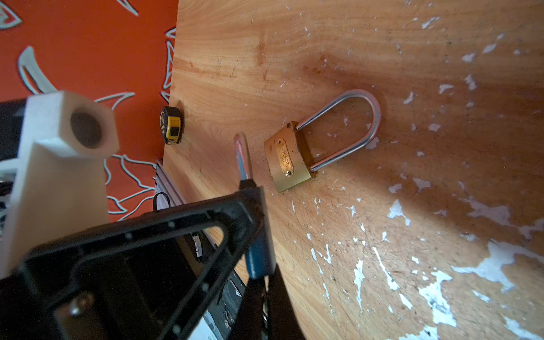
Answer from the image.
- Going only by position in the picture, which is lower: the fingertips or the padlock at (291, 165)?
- The fingertips.
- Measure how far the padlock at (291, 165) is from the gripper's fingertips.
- 10.7 centimeters.
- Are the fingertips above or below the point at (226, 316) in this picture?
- Above.
